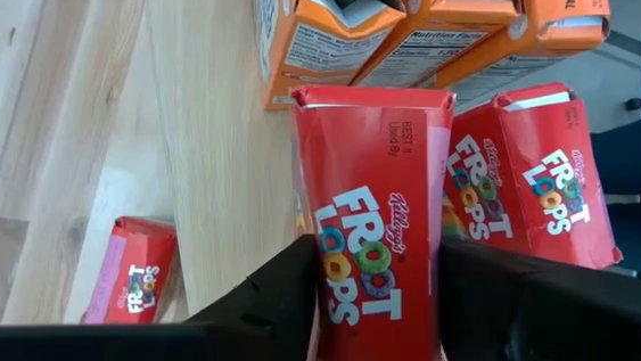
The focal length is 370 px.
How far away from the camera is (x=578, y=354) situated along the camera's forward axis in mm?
41

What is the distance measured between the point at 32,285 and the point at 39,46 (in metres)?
0.21

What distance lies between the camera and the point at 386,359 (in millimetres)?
84

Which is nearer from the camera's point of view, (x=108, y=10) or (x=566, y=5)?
(x=566, y=5)

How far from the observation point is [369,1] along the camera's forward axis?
122 millimetres

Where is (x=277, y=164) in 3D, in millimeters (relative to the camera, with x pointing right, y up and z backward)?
(-27, 10, -232)

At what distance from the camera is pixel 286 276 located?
0.08 meters

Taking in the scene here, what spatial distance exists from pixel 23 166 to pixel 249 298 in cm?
35.8

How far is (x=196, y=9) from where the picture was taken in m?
0.23

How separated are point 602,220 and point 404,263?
0.09 meters

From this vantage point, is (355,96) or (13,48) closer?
(355,96)

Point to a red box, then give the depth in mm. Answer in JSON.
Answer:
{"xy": [376, 216], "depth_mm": 84}

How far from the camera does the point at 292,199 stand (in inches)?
9.13

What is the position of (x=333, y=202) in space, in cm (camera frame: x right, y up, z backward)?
(0.3, -0.5, -8.5)

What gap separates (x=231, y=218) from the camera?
22.1 centimetres

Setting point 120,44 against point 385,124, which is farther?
point 120,44

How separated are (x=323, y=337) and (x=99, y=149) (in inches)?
13.10

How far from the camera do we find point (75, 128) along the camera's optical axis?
0.34 m
